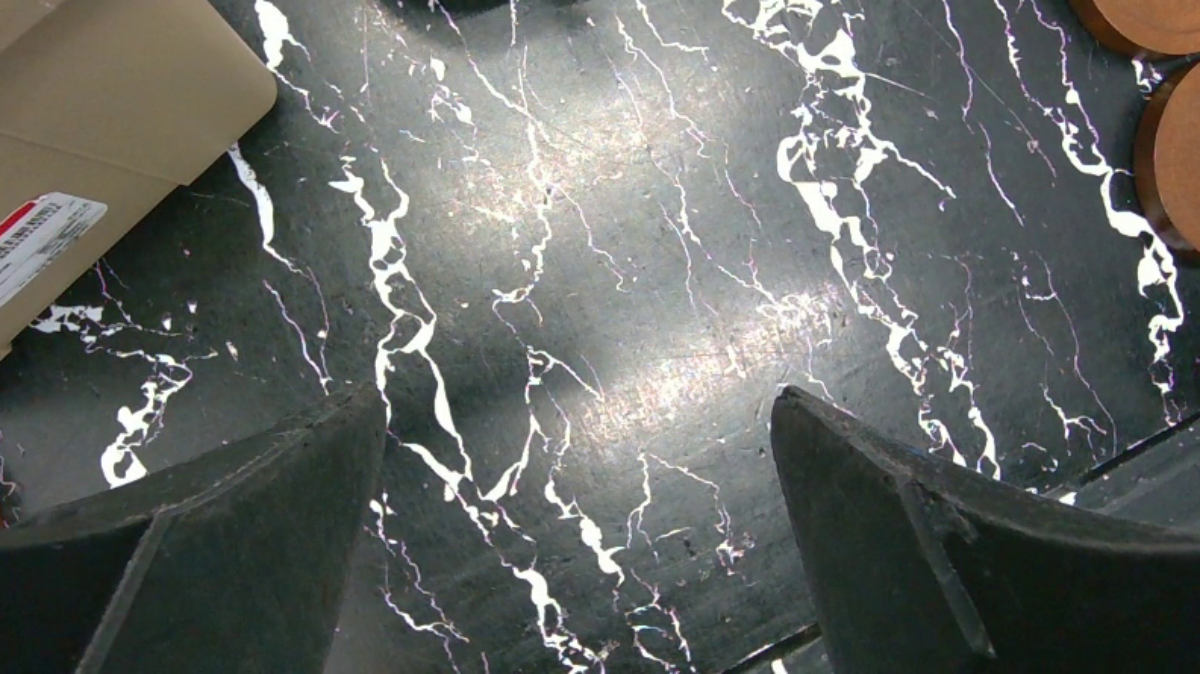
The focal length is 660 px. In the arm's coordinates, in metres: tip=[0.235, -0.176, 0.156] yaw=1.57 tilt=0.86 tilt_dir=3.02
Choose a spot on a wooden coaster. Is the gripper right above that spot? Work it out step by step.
Wooden coaster: at (1190, 127)
Spot straight below the gripper: (535, 349)
Offset right in the image ≈ 0.319 m
Offset up in the image ≈ 0.106 m
Image right, in the arm's axes = (cos(yaw), sin(yaw)) = (cos(1.57), sin(1.57)) = (0.001, 1.000)
Image up, in the arm's axes = (-sin(yaw), cos(yaw)) = (-1.000, 0.001)
Move = offset right * image right + offset up * image up = 0.319 * (0.001, 1.000) + 0.106 * (-1.000, 0.001) = (-0.106, 0.319) m
New position = tip + move = (0.235, -0.176) + (-0.106, 0.319) = (0.129, 0.143) m
Length of the move = sqrt((-0.106)^2 + 0.319^2) = 0.336 m
Lined up (within 0.02 m)? 0.336 >= 0.02, so no
